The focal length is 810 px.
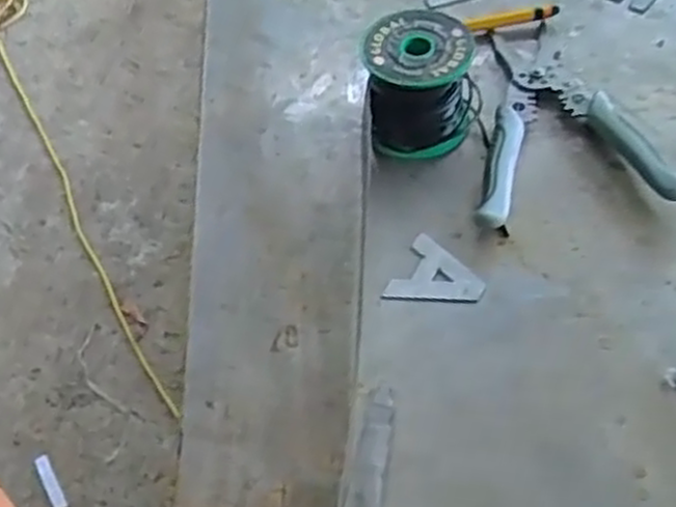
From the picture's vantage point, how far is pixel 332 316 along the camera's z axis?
1.571 feet

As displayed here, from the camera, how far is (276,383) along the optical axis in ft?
1.496

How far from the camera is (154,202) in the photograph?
158.9 cm

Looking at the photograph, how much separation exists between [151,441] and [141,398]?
0.276 feet

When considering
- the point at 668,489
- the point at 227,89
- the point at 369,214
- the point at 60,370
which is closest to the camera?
the point at 668,489

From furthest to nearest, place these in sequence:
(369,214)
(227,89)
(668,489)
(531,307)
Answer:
(227,89) > (369,214) > (531,307) > (668,489)

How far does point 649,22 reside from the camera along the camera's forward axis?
623 millimetres

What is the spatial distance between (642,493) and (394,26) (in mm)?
320

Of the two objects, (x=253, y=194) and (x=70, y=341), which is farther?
(x=70, y=341)

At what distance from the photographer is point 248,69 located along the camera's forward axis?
2.061 ft

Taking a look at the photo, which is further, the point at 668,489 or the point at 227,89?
the point at 227,89

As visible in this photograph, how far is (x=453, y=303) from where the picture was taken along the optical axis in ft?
1.564

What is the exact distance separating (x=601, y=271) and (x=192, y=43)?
1.527 meters

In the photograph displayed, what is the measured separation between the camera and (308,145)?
22.48 inches

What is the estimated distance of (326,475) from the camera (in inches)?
16.38

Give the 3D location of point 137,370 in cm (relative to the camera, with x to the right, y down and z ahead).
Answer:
(-33.9, 19.9, 136.1)

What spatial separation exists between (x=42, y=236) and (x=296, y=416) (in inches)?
49.36

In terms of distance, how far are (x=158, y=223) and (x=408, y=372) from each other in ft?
3.878

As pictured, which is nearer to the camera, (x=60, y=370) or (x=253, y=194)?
(x=253, y=194)

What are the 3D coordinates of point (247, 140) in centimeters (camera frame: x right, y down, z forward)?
(-6.3, -7.9, 57.5)

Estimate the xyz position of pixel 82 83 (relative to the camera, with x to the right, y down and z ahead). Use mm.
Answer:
(-562, -372, 1824)

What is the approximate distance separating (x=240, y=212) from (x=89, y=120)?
1329mm

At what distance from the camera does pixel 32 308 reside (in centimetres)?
144.0
